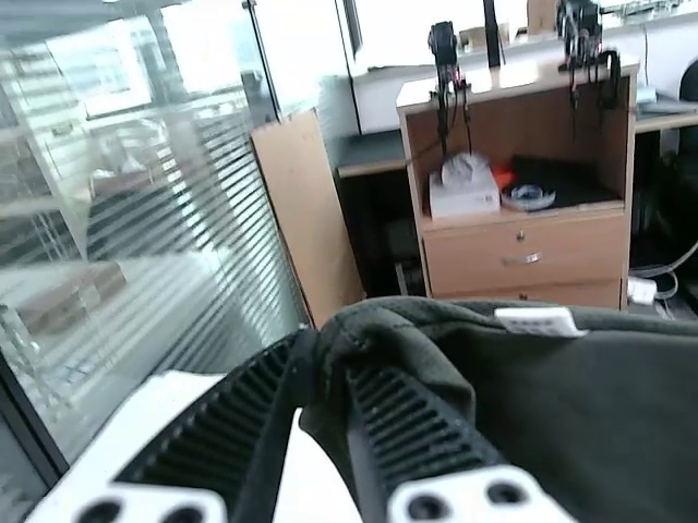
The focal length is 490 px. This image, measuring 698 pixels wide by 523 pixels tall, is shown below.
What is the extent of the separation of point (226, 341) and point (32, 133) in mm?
572

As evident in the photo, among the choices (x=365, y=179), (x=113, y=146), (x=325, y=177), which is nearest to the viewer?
(x=113, y=146)

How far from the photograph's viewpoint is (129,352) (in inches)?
31.44

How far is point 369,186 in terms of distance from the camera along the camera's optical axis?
222.2 cm

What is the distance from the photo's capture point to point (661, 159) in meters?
1.838

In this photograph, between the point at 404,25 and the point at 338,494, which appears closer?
the point at 338,494

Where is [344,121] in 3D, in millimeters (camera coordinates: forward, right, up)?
(2246, -23, 639)

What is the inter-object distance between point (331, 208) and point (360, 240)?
441 mm

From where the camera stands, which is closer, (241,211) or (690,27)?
(241,211)

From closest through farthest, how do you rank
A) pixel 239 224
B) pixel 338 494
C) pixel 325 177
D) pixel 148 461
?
pixel 148 461
pixel 338 494
pixel 239 224
pixel 325 177

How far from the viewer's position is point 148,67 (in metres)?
0.936

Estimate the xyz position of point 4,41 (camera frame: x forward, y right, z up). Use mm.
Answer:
(639, -450, 287)

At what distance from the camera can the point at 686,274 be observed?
6.034 ft

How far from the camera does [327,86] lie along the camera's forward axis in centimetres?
204.6

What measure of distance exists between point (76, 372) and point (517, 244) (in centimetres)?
132.8

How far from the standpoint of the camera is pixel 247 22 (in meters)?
1.378

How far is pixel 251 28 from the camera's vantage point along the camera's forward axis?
4.582ft

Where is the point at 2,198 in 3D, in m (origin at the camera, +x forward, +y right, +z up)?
(0.618, -0.434, 0.079)

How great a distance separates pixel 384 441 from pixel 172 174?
0.976m

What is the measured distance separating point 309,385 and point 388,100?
2542 mm

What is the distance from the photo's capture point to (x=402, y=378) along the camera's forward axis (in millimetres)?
106

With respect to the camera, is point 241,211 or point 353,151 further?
point 353,151

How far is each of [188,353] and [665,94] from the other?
2053mm
